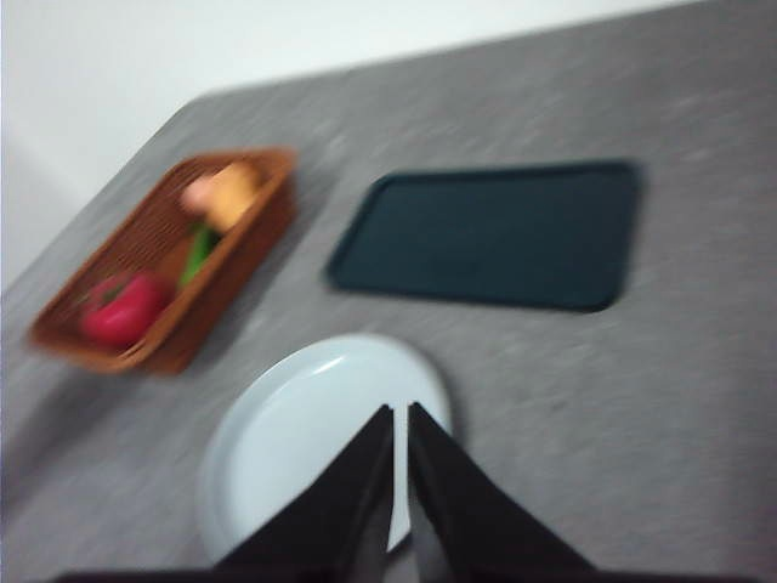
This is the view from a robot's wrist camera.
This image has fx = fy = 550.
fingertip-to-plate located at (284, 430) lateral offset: Left 8.7 centimetres.
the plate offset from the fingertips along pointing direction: 24.6 centimetres.
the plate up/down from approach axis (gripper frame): Down 17.8 centimetres.
